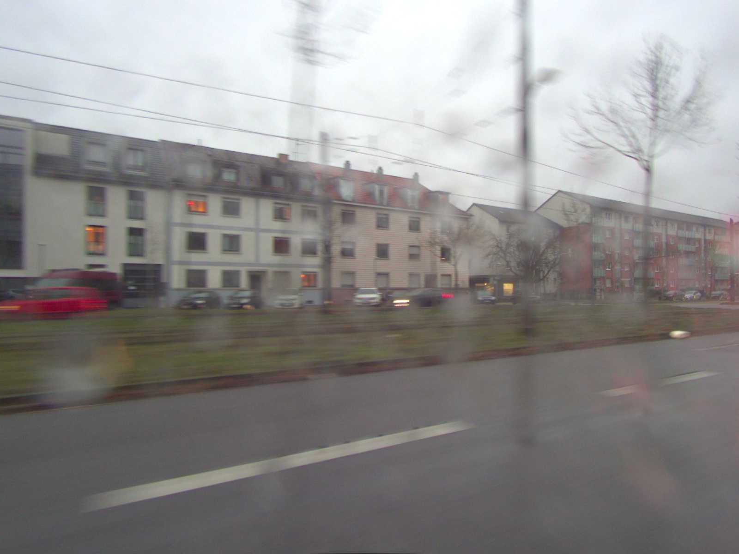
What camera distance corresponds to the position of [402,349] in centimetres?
845

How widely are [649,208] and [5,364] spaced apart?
17495 mm

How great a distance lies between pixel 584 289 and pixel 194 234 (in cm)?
5700

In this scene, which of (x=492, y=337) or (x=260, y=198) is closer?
(x=492, y=337)

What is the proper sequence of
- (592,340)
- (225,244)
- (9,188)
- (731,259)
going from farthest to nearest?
(731,259), (225,244), (9,188), (592,340)

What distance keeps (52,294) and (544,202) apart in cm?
7573

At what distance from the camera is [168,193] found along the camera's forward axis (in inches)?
1447

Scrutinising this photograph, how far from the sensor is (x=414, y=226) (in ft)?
165

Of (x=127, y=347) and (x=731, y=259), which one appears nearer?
(x=127, y=347)

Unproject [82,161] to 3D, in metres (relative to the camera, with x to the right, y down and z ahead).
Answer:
(-21.38, -8.23, 33.91)

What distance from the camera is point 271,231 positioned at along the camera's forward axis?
41389mm

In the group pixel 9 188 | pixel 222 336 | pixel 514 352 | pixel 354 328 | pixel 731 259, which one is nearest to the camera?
pixel 514 352

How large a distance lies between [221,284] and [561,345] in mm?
33228

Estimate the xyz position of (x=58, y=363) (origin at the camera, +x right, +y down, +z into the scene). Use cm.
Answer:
(-462, 123, 675)

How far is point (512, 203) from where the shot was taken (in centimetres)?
1149

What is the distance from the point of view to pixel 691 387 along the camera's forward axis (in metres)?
6.55

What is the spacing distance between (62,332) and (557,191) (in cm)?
7920

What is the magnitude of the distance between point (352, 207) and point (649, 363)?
39.3m

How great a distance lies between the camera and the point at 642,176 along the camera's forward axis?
15531 millimetres

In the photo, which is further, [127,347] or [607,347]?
[607,347]

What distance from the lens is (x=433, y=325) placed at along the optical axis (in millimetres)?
12830

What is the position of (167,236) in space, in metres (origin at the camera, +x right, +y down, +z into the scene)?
(-16.29, -3.14, 36.75)

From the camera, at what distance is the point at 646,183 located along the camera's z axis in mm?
15455
